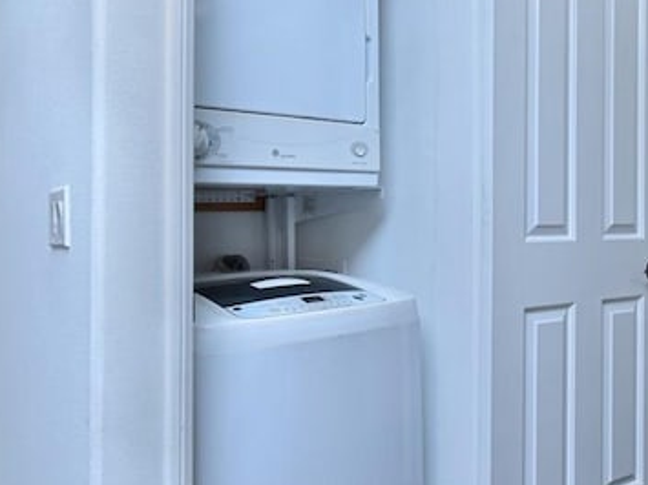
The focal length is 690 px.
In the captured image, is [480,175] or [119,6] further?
[480,175]

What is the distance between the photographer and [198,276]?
5.70 feet

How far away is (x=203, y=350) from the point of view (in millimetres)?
1274

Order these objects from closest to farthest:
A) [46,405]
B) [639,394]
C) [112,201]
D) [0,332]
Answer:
[112,201]
[46,405]
[0,332]
[639,394]

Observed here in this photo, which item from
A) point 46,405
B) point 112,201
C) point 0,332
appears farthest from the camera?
point 0,332

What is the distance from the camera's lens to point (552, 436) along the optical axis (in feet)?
6.03

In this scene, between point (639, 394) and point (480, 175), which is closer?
point (480, 175)

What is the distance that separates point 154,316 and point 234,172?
0.45 metres

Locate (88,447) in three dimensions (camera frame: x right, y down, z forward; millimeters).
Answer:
(-383, 334, 1076)

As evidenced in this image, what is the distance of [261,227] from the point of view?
2.11 metres

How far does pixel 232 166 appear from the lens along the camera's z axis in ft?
4.75

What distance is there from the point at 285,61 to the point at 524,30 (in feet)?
2.06

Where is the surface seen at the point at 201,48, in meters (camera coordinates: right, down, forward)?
(-0.25, -0.40, 1.41)

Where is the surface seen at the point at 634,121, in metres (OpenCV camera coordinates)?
(0.89, -0.35, 2.09)

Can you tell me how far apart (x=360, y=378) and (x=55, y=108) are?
0.84 m

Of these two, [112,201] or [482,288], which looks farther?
[482,288]

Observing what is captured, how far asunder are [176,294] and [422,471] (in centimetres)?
90

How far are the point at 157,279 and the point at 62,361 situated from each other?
26 cm

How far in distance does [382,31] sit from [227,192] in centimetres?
62

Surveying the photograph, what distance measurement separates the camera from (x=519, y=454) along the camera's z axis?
1748 millimetres

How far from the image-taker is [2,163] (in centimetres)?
159

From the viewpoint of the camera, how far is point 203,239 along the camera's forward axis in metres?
1.94

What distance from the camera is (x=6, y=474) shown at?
1552mm
